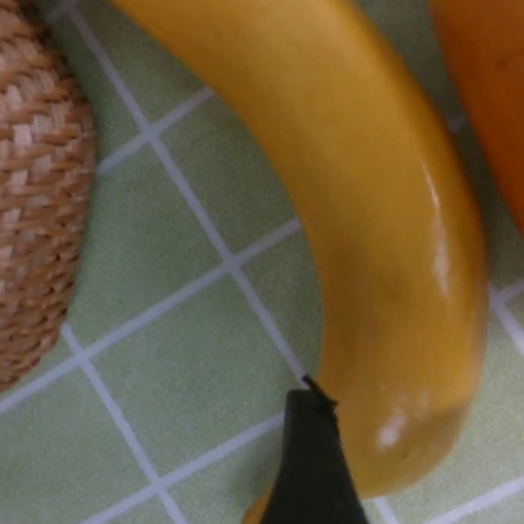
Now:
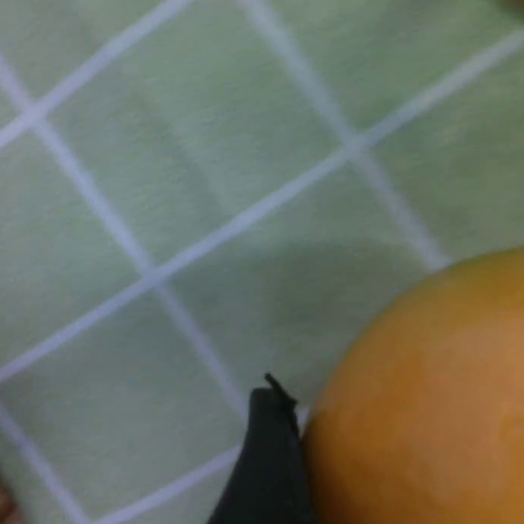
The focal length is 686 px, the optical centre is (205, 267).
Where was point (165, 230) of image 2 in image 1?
out of view
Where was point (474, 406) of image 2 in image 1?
out of view
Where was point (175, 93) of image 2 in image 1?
out of view
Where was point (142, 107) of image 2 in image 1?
out of view
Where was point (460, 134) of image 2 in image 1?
out of view
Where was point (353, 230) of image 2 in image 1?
out of view
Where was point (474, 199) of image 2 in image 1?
out of view
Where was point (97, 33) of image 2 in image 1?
out of view
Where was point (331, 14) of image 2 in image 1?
out of view
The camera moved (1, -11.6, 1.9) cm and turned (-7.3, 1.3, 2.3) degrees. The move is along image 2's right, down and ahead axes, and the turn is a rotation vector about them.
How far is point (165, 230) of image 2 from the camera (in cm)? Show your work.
Match in image 1: out of view, so can't triangulate
Estimated depth: about 14.1 cm
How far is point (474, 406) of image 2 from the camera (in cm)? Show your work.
Match in image 1: out of view, so can't triangulate
Estimated depth: about 8.1 cm
